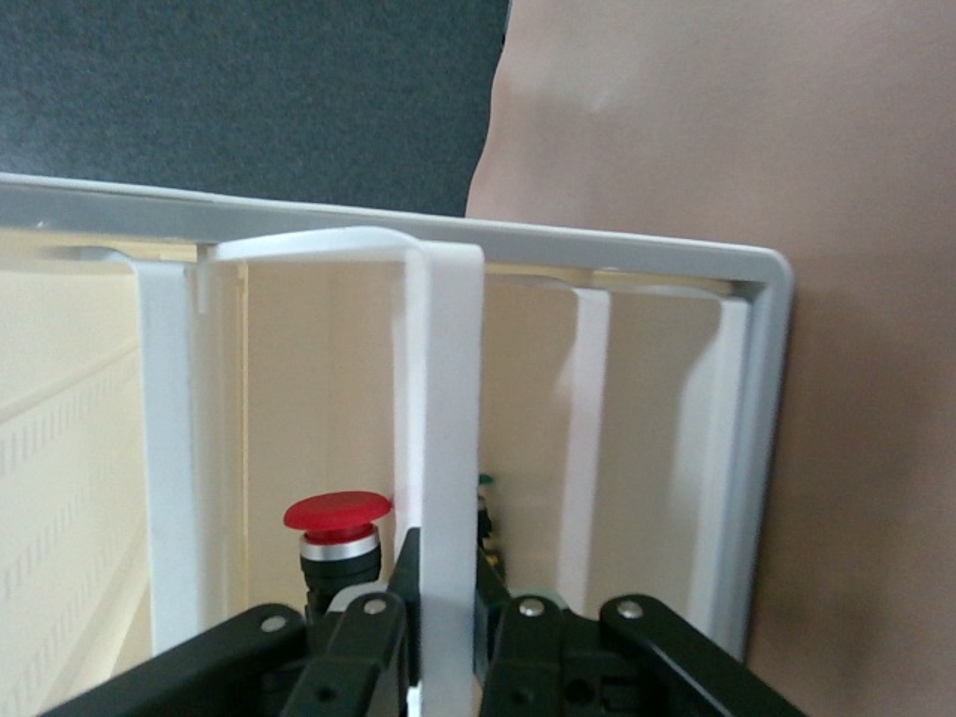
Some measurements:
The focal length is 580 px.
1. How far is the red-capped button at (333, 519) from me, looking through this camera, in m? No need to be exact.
I'd estimate 0.21 m.
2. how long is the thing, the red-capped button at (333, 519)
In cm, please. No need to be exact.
close to 4 cm
